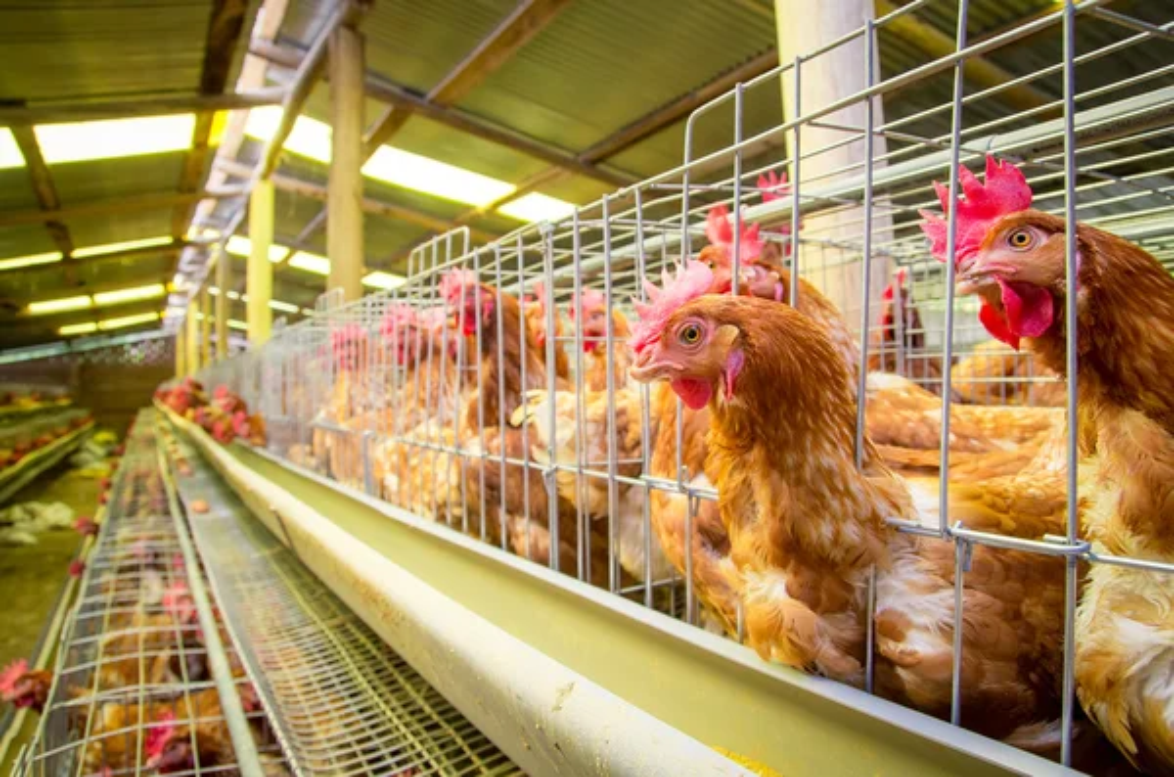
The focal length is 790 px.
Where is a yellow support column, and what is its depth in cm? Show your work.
Pixel: (345, 165)
Edges: (347, 28), (347, 300)
Size in the image = 300 − 28 = 272 px
Actual size ≈ 120.0 cm
Distance = focal length × actual size / size in the image = 790 × 120.0 / 272 = 348.5 cm
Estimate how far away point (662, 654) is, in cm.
119.4
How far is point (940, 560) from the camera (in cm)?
110.9
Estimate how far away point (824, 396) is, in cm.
116.3
